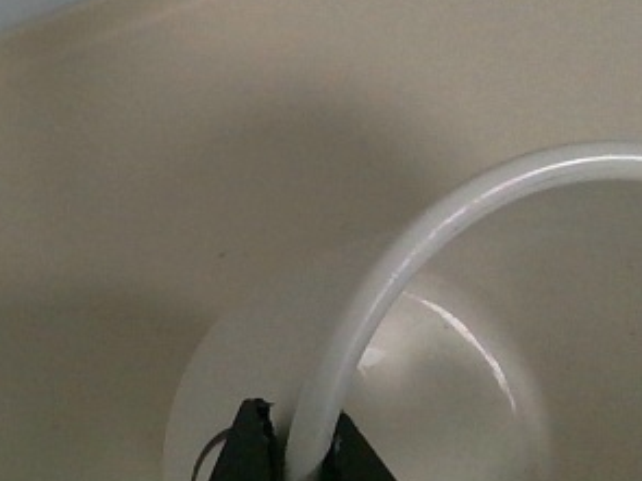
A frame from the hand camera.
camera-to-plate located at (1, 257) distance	8.8 in
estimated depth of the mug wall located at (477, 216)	3.8 in
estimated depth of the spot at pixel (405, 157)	10.2 in
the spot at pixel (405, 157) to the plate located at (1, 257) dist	4.7 in
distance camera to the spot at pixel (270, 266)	9.4 in
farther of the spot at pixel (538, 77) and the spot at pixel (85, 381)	The spot at pixel (538, 77)
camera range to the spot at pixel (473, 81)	10.8 in
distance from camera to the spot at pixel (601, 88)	11.0 in
